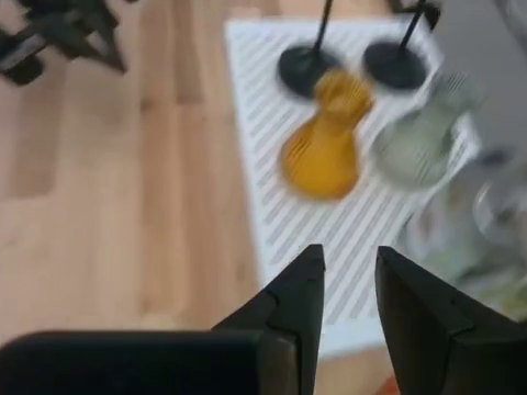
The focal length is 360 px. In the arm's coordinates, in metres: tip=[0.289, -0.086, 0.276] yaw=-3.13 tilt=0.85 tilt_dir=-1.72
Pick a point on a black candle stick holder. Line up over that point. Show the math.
Black candle stick holder: at (305, 64)
Spot straight below the gripper: (276, 348)
Offset right in the image ≈ 0.002 m
Offset up in the image ≈ 0.234 m
Image right, in the arm's axes = (cos(yaw), sin(yaw)) = (cos(-3.13), sin(-3.13)) = (-1.000, -0.012)
Image up, in the arm's axes = (-sin(yaw), cos(yaw)) = (0.012, -1.000)
Move = offset right × image right + offset up × image up = 0.002 × (-1.000, -0.012) + 0.234 × (0.012, -1.000) = (0.001, -0.234) m
New position = tip + move = (0.289, -0.086) + (0.001, -0.234) = (0.290, -0.320) m
Length of the move = √(0.001² + (-0.234)²) = 0.234 m
Already lined up (within 0.02 m)? 0.234 ≥ 0.02, so no
